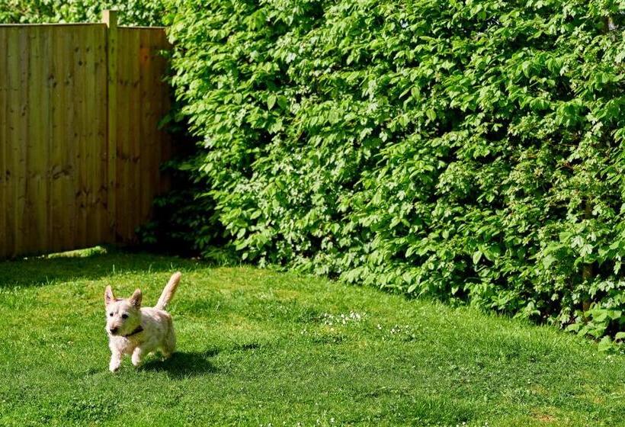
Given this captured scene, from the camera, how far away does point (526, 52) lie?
7.96 m

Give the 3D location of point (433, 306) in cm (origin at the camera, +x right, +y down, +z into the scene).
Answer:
(101, 77, 859)

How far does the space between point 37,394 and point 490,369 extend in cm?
291

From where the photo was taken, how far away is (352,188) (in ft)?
30.8

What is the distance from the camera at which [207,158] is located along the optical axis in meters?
10.4

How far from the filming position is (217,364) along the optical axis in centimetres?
674

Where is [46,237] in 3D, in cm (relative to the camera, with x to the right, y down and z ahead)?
(-270, 24, 1047)

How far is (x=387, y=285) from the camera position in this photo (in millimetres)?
8984

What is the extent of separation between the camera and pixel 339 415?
5809 mm

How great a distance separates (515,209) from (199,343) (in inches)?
105

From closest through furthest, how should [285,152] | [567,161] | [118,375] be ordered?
1. [118,375]
2. [567,161]
3. [285,152]

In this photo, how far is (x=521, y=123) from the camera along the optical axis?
795 centimetres

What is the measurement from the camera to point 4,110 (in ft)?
32.9

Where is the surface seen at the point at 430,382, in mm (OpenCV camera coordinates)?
(743, 1066, 6512)

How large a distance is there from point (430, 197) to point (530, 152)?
1.10 m

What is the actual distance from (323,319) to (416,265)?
1324 mm

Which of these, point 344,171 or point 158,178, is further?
point 158,178

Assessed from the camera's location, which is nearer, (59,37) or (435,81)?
(435,81)

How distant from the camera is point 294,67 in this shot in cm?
960

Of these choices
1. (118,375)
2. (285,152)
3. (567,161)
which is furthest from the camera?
(285,152)

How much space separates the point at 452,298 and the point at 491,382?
6.95ft

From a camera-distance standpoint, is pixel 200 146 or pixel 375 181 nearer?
pixel 375 181

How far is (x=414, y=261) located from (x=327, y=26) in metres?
2.24
